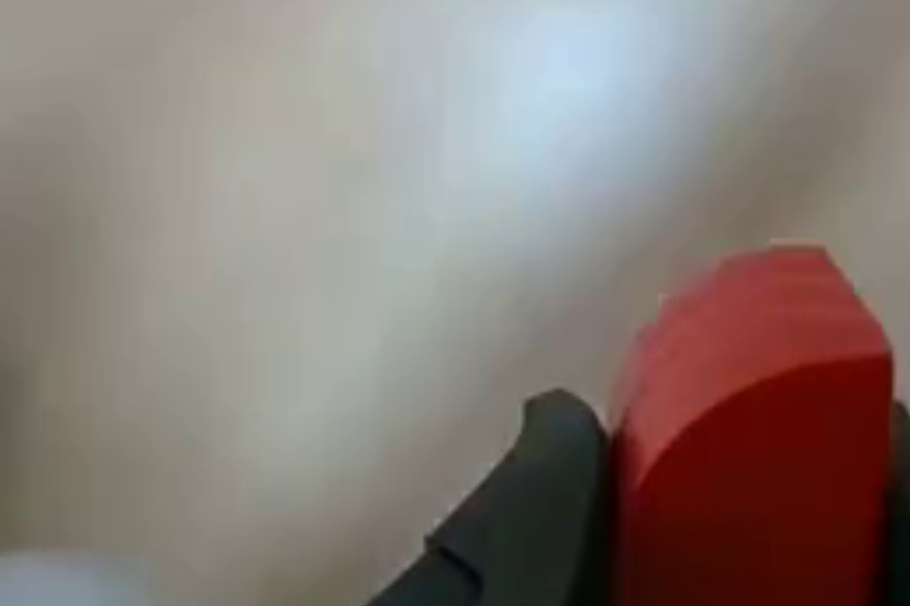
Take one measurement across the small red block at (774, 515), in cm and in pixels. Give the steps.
Actual span ≈ 2.0 cm
Edges: (619, 500), (884, 527)
Span in the image = √((884 - 619)² + (527 - 500)²) = 266 px
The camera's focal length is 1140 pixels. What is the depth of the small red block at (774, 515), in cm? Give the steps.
Distance from the camera = focal length · actual span / span in the image = 1140 · 2.0 / 266 = 8.6 cm
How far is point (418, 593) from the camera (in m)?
0.068
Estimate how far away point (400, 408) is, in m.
0.209
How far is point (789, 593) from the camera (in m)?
0.086
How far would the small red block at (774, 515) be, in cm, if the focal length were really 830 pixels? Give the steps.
Distance from the camera = focal length · actual span / span in the image = 830 · 2.0 / 266 = 6.2 cm
